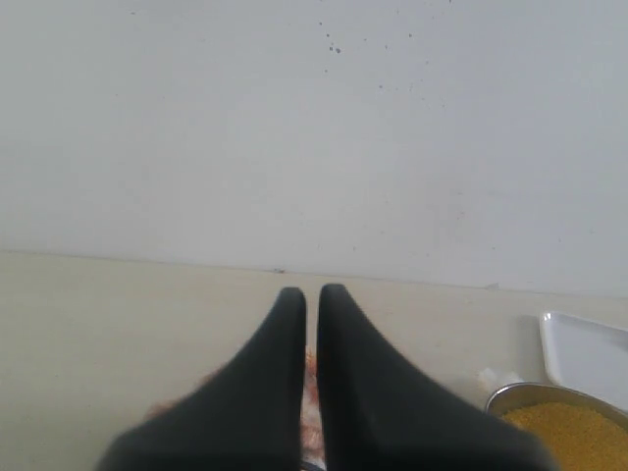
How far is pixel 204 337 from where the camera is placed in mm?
534

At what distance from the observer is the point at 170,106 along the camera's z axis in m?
0.62

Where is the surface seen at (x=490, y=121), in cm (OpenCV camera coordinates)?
(24.1, -12.5, 65.8)

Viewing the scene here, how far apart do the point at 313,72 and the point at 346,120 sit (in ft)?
0.25

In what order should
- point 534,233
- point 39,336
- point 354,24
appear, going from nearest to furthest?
1. point 39,336
2. point 354,24
3. point 534,233

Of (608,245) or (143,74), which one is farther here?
(608,245)

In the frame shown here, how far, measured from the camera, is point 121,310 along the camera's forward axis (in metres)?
0.57

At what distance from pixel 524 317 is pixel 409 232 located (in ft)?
0.64

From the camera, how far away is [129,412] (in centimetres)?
41.3

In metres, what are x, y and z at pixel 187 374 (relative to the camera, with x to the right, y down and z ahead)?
(-0.120, 0.155, 0.470)

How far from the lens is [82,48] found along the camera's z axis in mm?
588

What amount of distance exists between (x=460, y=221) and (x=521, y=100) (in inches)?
7.25

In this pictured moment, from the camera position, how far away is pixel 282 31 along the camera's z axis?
0.60 meters

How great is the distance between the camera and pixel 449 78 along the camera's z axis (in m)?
0.63

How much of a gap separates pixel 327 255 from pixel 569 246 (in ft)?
1.21

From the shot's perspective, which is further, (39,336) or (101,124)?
(101,124)

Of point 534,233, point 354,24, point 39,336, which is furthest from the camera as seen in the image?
point 534,233

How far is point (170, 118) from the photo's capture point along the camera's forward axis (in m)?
0.63

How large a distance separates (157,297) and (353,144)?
0.32 m

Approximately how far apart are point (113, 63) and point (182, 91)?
8.6 cm

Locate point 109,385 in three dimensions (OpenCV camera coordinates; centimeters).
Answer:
(-18.4, 15.6, 44.3)

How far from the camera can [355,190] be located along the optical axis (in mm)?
684
